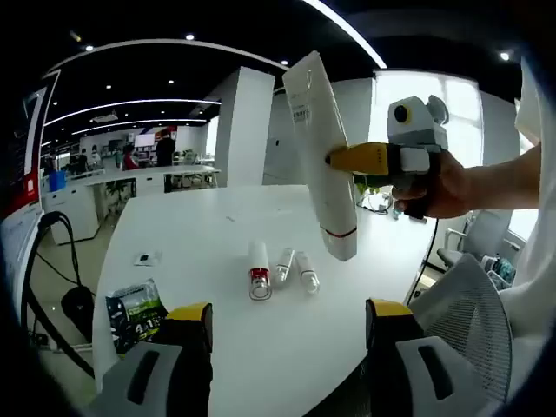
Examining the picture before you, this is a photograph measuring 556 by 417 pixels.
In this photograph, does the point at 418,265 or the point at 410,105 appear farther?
the point at 418,265

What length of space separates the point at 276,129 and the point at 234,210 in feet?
10.723

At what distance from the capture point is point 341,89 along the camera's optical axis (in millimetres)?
2403

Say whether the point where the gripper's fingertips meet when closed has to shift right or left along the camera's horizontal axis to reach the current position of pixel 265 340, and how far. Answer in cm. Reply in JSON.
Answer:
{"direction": "left", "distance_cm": 2.7}

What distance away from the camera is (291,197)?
106.4 cm

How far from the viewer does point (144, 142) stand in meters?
3.324

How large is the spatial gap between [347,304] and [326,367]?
141 millimetres

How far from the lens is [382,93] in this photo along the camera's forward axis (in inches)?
77.78

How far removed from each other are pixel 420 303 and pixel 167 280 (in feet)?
1.567

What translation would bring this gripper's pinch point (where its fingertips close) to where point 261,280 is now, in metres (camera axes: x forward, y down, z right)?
(0.191, 0.059, -0.043)

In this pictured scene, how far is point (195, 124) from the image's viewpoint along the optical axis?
5.178 metres

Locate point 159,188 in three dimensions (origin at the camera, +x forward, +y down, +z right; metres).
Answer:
(1.910, -0.381, -1.613)

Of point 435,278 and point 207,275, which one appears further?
point 435,278

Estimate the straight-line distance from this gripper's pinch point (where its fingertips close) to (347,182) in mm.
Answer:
96

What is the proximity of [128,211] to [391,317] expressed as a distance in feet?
2.932

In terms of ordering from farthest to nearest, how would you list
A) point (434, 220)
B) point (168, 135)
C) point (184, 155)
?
1. point (184, 155)
2. point (168, 135)
3. point (434, 220)

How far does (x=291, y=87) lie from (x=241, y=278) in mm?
327

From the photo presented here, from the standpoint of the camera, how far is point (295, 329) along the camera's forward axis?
23.9 cm

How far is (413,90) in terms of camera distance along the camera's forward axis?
1.632 metres

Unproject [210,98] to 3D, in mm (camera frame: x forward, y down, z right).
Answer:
(3613, -3032, -1906)

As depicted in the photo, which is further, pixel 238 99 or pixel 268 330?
pixel 238 99

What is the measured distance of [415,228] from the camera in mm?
779

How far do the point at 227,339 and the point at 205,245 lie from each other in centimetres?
28.4

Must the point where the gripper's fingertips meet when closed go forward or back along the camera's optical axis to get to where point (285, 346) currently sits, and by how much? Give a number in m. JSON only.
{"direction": "forward", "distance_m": 0.084}

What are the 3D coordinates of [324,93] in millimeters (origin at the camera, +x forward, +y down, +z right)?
(111, -93, 28)

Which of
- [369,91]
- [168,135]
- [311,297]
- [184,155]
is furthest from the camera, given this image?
[184,155]

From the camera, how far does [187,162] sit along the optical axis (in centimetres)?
352.2
